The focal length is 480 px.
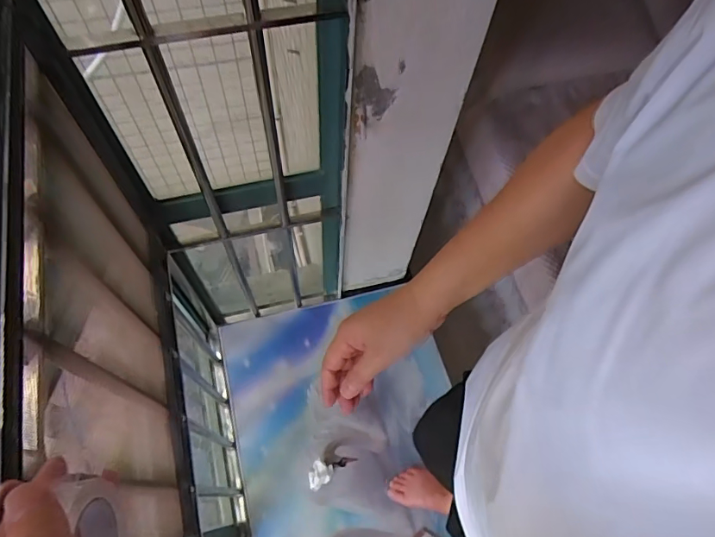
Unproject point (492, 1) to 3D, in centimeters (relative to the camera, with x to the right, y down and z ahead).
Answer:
(18.7, -37.0, 67.0)

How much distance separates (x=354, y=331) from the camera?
1.455 ft

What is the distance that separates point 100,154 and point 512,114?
4.465 feet

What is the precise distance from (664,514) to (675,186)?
0.14 metres

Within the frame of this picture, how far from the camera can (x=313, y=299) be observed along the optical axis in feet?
4.82

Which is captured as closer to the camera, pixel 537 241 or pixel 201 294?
pixel 537 241

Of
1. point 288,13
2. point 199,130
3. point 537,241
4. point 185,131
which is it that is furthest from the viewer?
point 199,130

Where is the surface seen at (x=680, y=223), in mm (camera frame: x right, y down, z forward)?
(133, -19, 199)

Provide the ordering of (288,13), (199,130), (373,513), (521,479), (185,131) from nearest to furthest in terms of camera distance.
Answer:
(521,479)
(288,13)
(185,131)
(373,513)
(199,130)

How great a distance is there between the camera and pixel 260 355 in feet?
4.55

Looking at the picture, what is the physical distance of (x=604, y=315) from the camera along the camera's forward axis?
0.23m

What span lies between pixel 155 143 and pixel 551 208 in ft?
1.99

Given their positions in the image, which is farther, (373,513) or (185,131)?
(373,513)

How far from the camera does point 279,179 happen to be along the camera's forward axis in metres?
0.91

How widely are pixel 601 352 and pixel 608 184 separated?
0.302 ft

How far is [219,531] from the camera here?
1.11 metres

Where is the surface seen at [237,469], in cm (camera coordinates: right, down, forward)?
(-31.1, 51.9, 125.3)

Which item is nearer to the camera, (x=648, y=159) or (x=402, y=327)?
(x=648, y=159)

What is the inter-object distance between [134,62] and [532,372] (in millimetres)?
588

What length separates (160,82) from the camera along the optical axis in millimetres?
635

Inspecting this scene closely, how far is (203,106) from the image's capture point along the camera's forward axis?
2222 millimetres

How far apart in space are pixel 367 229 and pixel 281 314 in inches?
16.65

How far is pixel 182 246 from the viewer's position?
3.382 ft
